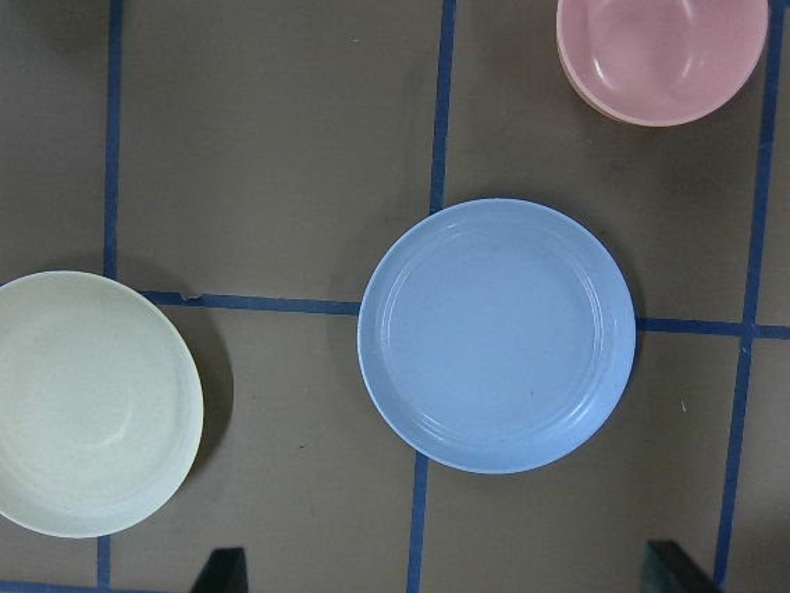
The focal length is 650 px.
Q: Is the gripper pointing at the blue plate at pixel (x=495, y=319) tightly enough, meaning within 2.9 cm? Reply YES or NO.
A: NO
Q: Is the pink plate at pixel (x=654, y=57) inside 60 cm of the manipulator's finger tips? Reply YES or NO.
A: YES
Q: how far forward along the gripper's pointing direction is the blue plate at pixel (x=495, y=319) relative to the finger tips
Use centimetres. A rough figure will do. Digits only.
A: 33
